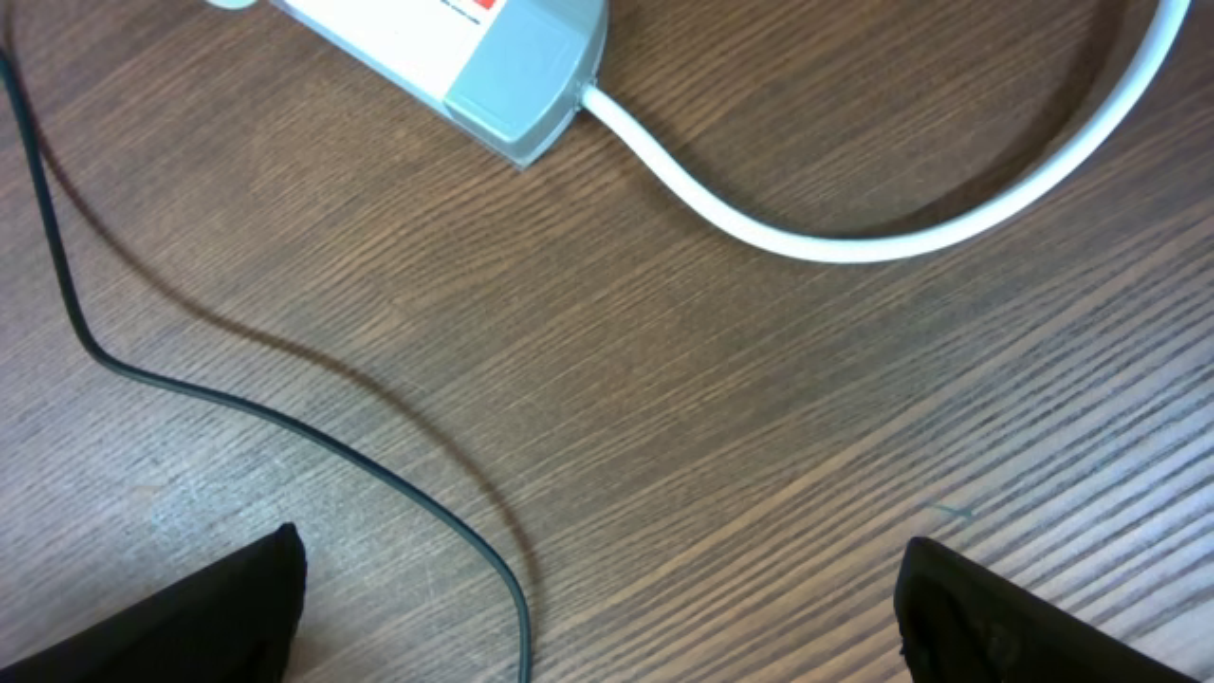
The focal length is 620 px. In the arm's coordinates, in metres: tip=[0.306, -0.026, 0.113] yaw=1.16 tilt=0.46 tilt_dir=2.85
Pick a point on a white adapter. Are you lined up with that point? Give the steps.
White adapter: at (490, 57)
Going straight down, the gripper lands at: (622, 448)
Error right in the image ≈ -0.043 m
Error up in the image ≈ 0.129 m
Image right, in the arm's axes = (cos(yaw), sin(yaw)) = (cos(1.16), sin(1.16)) = (0.399, 0.917)
Image up, in the arm's axes = (-sin(yaw), cos(yaw)) = (-0.917, 0.399)
Move = error right × image right + error up × image up = -0.043 × (0.399, 0.917) + 0.129 × (-0.917, 0.399) = (-0.135, 0.012) m
New position = tip + move = (0.306, -0.026) + (-0.135, 0.012) = (0.171, -0.014) m
Distance to move = √((-0.135)² + 0.012²) = 0.136 m
Lined up (within 0.02 m)? 0.136 ≥ 0.02, so no
